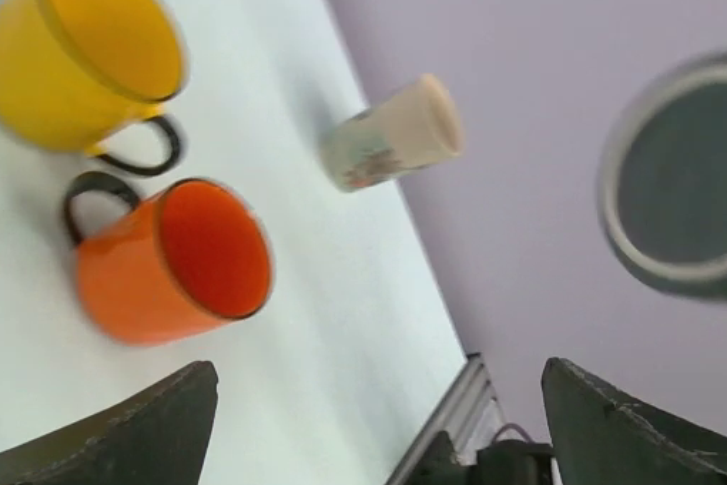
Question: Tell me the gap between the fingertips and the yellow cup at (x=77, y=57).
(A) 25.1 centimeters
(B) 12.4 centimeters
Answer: A

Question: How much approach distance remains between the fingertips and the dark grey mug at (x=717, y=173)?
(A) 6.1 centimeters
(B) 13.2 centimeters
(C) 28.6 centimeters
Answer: A

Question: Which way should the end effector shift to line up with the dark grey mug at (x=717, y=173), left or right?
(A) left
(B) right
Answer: B

